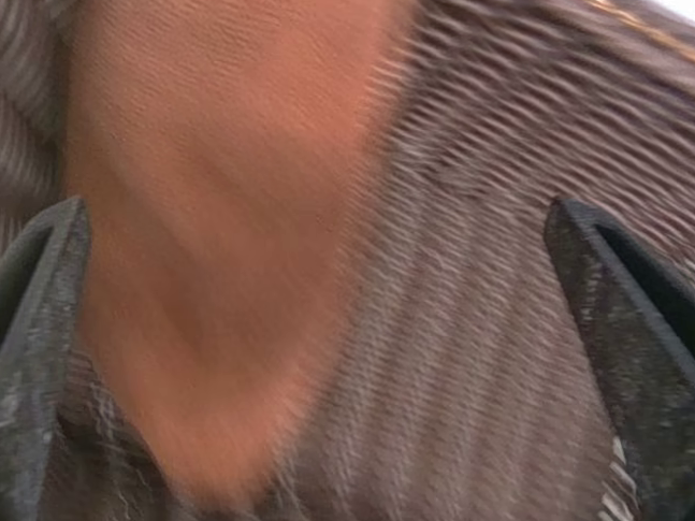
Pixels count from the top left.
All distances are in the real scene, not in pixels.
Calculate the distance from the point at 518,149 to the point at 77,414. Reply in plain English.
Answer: A straight line from the point at 518,149 to the point at 77,414 would be 174 mm long.
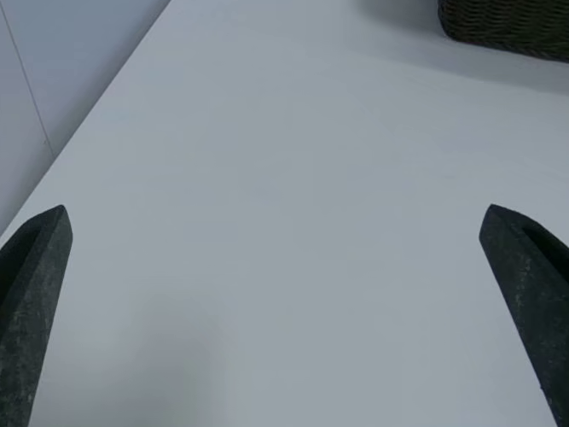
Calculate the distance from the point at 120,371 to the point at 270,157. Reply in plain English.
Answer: A straight line from the point at 120,371 to the point at 270,157 would be 191 mm long.
